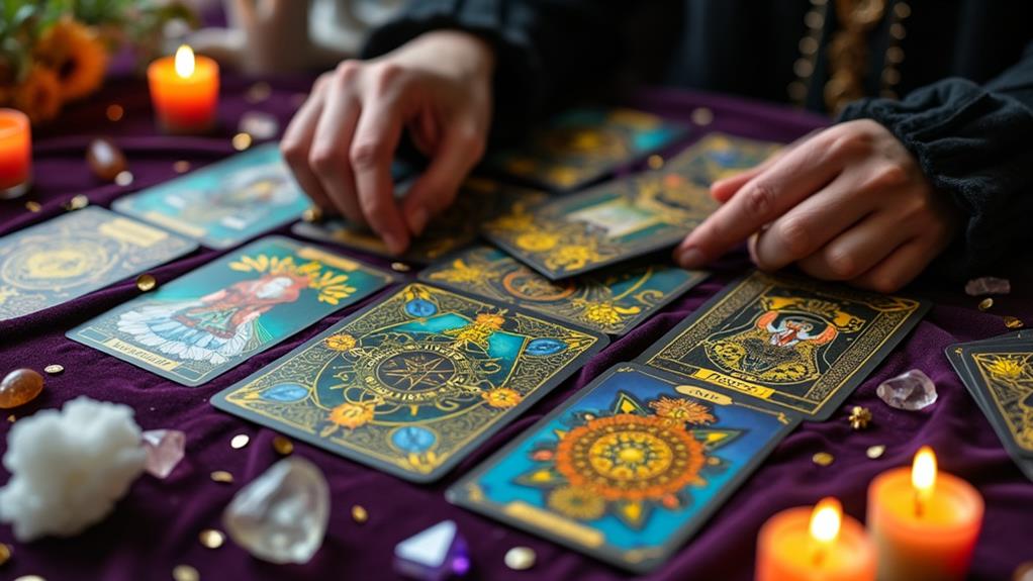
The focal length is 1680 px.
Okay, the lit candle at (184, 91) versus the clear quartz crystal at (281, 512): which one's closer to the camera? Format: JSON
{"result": "clear quartz crystal"}

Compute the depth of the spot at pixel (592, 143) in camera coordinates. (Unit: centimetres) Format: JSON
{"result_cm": 84.0}

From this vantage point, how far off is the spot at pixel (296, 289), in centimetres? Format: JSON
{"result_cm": 68.6}

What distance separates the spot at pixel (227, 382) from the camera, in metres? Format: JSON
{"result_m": 0.622}

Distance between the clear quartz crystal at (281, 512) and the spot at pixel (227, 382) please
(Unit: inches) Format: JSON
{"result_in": 3.8}

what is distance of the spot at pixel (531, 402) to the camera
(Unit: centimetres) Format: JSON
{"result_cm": 60.3}

